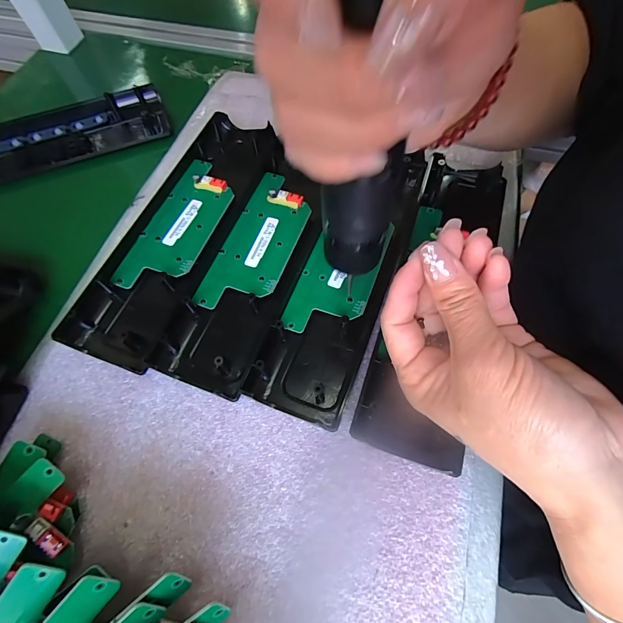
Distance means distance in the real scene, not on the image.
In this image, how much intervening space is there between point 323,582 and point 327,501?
0.038 meters

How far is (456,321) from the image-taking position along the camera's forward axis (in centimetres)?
14.7

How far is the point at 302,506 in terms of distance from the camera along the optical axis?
20.1 cm

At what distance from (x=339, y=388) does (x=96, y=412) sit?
166 mm

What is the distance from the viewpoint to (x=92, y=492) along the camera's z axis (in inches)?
8.25

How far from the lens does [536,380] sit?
12.7 centimetres

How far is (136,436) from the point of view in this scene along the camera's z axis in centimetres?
22.2

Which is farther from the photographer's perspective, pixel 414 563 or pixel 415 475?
pixel 415 475

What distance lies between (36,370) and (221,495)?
0.539 feet

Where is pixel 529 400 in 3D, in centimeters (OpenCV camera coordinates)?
(8.1, 3.3, 12.6)

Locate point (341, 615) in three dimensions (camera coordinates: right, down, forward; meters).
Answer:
(0.015, 0.157, 0.174)

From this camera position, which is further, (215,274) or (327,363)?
(215,274)

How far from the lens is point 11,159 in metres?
0.343

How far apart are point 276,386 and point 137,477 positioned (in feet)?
0.336

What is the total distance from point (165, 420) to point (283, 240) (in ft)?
0.515

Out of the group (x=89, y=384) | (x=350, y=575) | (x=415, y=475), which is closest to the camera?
(x=350, y=575)

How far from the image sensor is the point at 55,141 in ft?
1.154

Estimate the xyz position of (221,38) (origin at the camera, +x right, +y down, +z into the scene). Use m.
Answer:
(-0.114, -0.344, 0.424)

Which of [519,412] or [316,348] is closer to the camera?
[519,412]

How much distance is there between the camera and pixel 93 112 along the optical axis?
1.198 ft

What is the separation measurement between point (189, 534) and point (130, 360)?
0.120 metres

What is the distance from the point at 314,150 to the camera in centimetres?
11.8

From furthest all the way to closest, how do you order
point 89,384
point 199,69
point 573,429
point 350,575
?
point 199,69 → point 89,384 → point 350,575 → point 573,429
